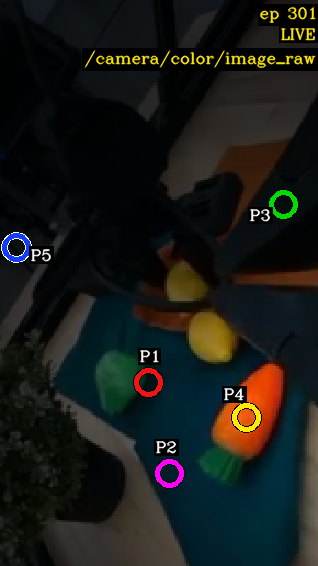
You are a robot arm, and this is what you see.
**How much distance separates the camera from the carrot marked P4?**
338 mm.

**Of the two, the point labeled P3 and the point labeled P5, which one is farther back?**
The point labeled P5.

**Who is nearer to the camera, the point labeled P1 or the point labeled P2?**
The point labeled P2.

